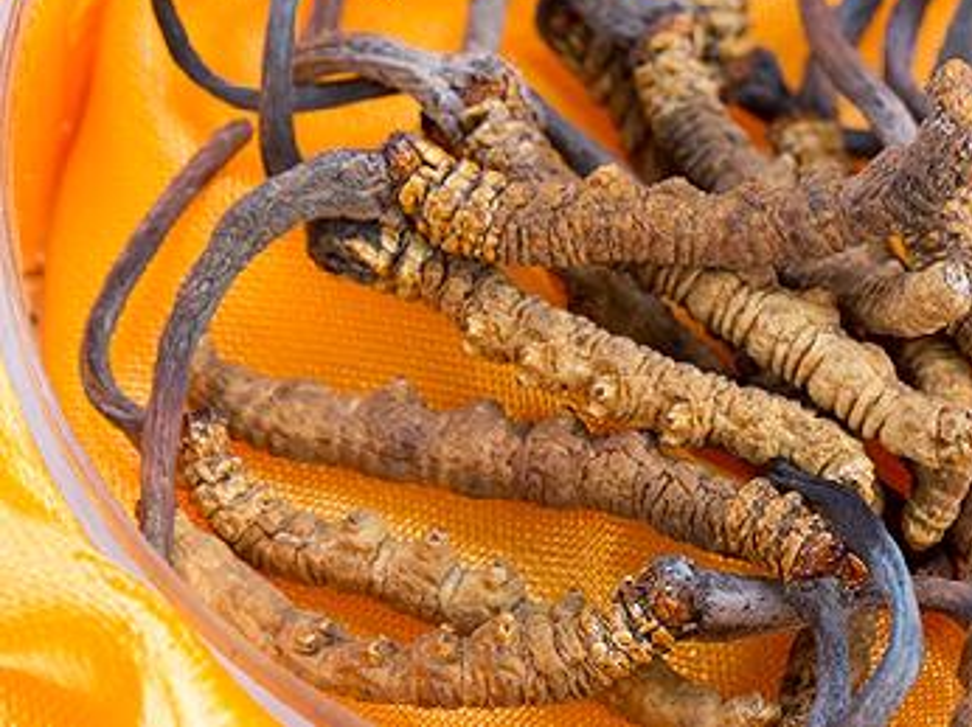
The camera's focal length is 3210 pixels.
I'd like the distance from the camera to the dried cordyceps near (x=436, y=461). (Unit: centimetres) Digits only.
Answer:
18.6
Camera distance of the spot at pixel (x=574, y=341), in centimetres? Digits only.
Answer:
18.2
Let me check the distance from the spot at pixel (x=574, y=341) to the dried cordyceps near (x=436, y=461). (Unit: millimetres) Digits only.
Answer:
11
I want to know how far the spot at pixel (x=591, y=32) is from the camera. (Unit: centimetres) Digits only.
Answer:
20.6
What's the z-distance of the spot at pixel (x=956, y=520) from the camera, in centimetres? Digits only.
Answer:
18.6
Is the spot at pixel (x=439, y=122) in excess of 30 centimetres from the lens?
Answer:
No.
